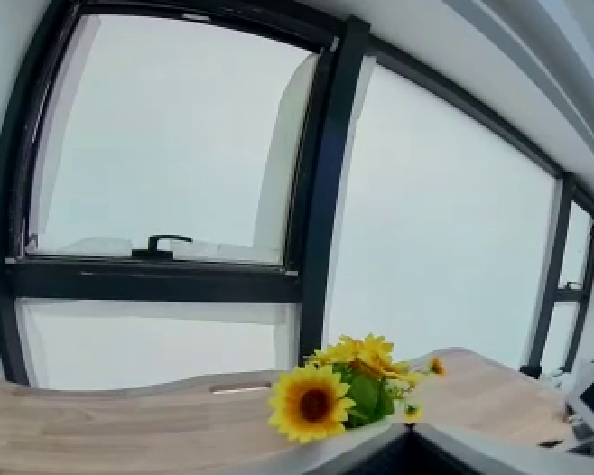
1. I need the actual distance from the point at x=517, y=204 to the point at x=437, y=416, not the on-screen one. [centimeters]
Approx. 132.7 centimeters
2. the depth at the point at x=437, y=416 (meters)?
Approx. 0.381 meters
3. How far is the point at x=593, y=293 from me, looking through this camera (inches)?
Approx. 53.8 inches
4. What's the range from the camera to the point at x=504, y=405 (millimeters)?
Approx. 380 millimeters
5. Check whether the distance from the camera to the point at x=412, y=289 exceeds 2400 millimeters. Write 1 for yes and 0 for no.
0
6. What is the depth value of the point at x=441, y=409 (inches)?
Approx. 15.8 inches
